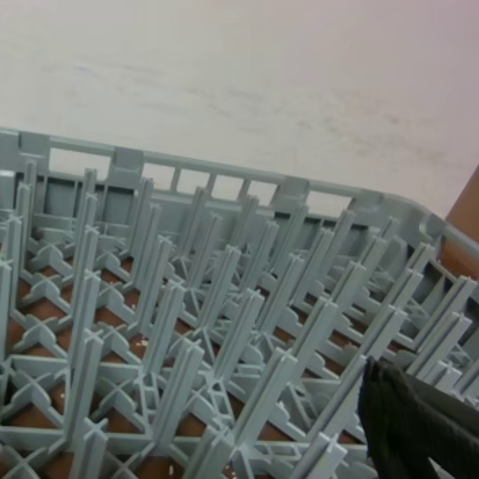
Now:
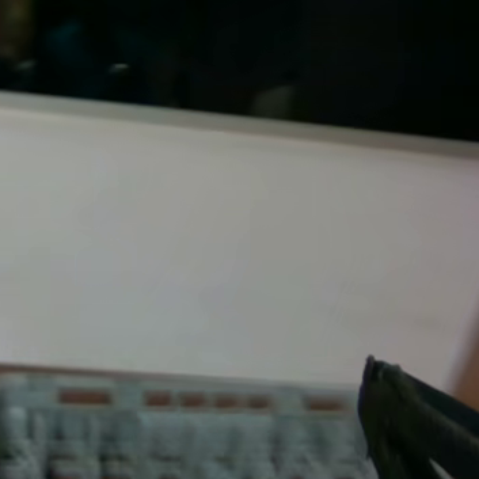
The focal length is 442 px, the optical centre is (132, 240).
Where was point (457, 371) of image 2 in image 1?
[451, 214]
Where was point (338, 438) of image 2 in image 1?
[337, 238]
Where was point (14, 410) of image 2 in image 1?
[0, 173]
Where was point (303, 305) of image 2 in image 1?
[312, 124]
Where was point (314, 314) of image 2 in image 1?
[321, 134]
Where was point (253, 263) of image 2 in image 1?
[267, 66]
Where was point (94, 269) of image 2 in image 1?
[93, 54]
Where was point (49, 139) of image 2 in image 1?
out of view
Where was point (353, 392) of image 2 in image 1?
[359, 194]
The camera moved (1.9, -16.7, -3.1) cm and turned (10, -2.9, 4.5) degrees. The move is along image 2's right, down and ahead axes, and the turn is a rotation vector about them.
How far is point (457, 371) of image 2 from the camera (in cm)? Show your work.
Match in image 1: (451, 214)
Lens distortion: small
Corrected for the turn = (451, 214) rotated by (-10, 2.9, -4.5) degrees = (486, 265)
Shift in y = 265 - 371 = -106 px
Pixels from centre = 265 - 240 = 25 px
Depth = (focal length · move down - pixels from centre · move ahead) / shift = (442 · (-16.7) - 25 · (-3.1)) / (-106) = (-7381.4 - (-77.5)) / (-106) = -7303.9 / (-106) = 68.9 cm
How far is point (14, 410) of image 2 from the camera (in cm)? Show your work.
Match in image 1: (0, 173)
Lens distortion: small
Corrected for the turn = (0, 173) rotated by (-10, 2.9, -4.5) degrees = (23, 260)
Shift in y = 260 - 410 = -150 px
Pixels from centre = 260 - 240 = 20 px
Depth = (focal length · move down - pixels from centre · move ahead) / shift = (442 · (-16.7) - 20 · (-3.1)) / (-150) = (-7381.4 - (-62)) / (-150) = -7319.4 / (-150) = 48.8 cm
